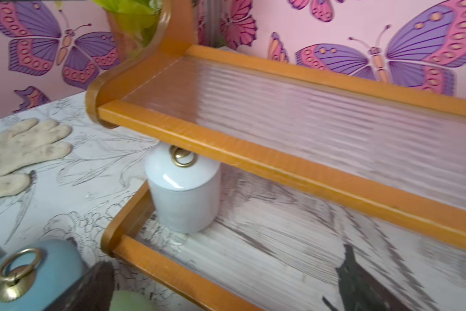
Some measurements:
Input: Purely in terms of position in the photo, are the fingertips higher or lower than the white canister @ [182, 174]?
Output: In the photo, the fingertips appear lower than the white canister @ [182, 174].
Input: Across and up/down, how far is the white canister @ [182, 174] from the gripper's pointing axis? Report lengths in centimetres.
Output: Go 3.9 cm to the left and 3.0 cm down.
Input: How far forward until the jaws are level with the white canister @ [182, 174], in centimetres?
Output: 11.2 cm more.
